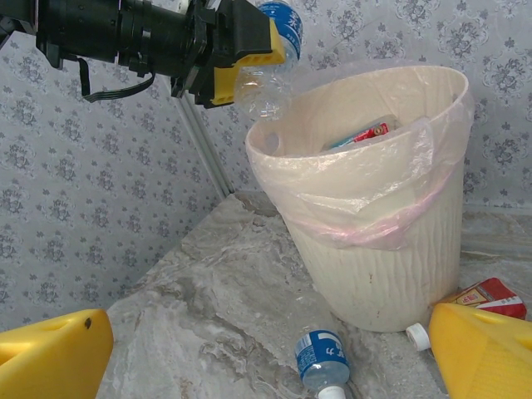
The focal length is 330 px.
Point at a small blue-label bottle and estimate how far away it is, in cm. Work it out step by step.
Location: (322, 358)
Edge pixels: (295, 355), (341, 342)
Apparent size = sqrt((341 - 295)^2 + (355 - 342)^2) = 48 px
True size: about 6.1 cm
Distance = focal length * true size / apparent size = 330 * 6.1 / 48 = 41.9 cm
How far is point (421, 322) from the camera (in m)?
0.436
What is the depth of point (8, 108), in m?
0.603
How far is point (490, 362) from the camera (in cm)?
7.0
